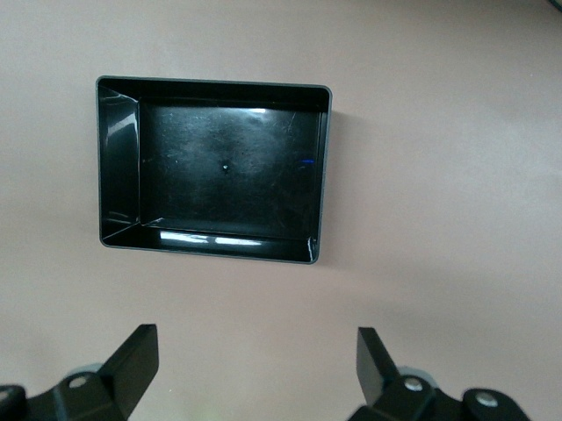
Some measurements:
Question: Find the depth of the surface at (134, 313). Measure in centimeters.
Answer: 62.8

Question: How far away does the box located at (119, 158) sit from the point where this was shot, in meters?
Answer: 0.544

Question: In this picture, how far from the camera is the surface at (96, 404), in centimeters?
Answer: 9.6

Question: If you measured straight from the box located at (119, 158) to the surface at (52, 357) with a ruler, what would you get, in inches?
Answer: 16.9

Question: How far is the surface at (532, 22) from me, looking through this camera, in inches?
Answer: 19.8

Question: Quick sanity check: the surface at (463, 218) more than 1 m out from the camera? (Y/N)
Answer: N.

